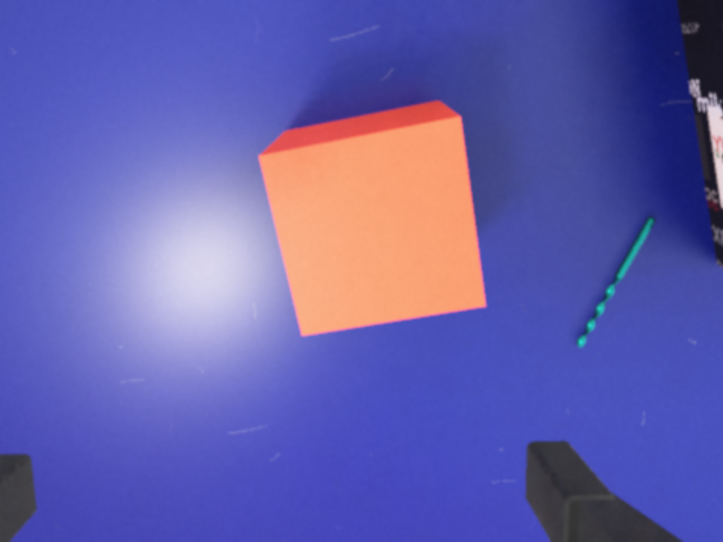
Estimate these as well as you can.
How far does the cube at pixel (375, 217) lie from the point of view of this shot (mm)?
Around 181 mm.
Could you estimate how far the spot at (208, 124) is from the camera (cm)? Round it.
Around 23 cm.
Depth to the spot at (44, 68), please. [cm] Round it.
Around 22 cm.
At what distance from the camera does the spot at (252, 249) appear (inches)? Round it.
Around 10 in.
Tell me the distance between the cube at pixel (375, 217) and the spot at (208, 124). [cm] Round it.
Around 9 cm.
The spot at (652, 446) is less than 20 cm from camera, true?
No.
